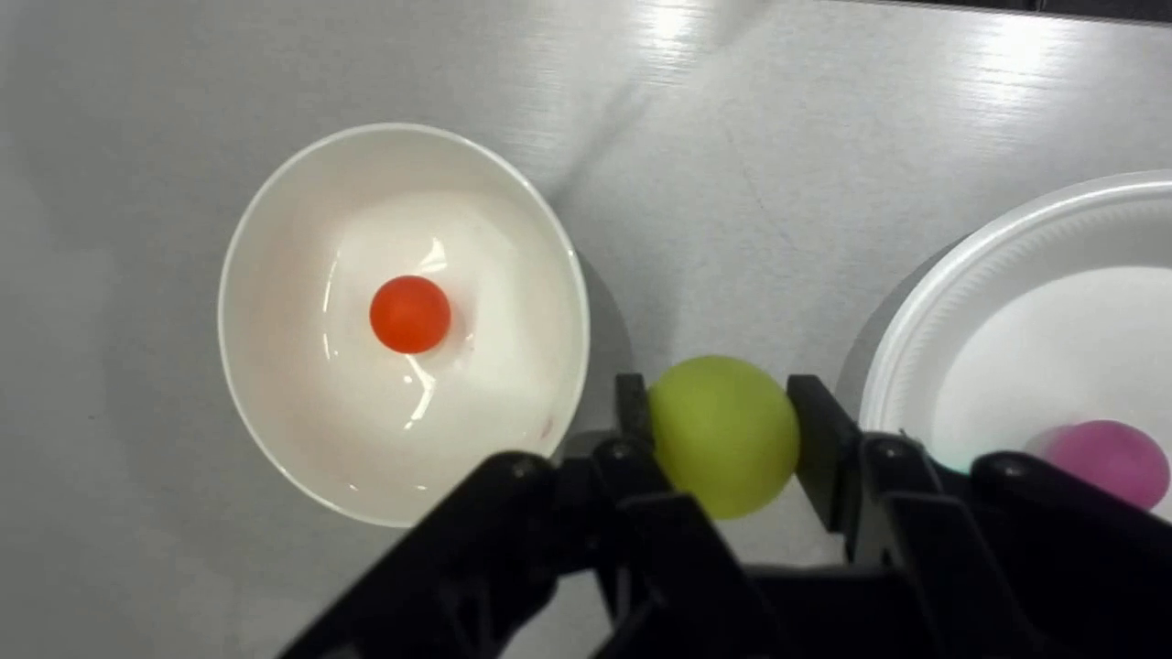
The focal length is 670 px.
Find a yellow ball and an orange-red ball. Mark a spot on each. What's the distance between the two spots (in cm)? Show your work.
Yellow ball: pixel (724, 440), depth ≈ 15.2 cm
Orange-red ball: pixel (411, 314), depth ≈ 32.8 cm
Difference in the image plane ≈ 12.2 cm
Depth difference = 32.8 - 15.2 = 17.6 cm
Straight-line distance = √(difference in the image plane² + depth difference²) = √(12.2² + 17.6²) = 21.4 cm
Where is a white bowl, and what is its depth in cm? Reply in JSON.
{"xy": [521, 275], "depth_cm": 34.1}
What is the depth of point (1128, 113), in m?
0.285
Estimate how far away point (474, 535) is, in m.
0.101
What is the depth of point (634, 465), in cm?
12.1
